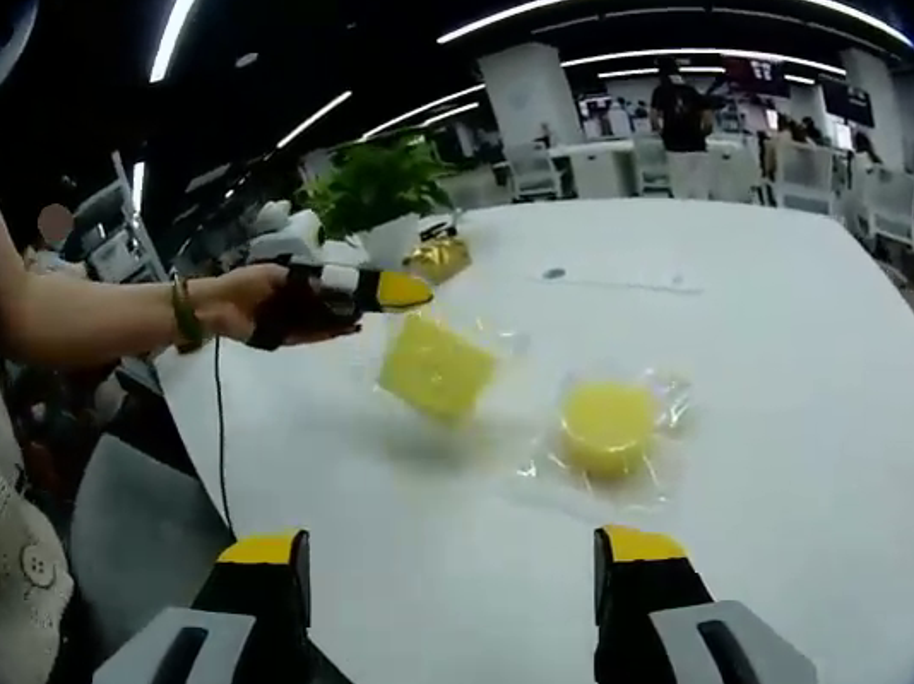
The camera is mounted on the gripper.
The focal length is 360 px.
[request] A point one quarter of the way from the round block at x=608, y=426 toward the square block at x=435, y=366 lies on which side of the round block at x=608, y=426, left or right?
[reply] left
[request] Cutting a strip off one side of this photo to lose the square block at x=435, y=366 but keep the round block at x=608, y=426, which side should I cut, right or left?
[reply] left
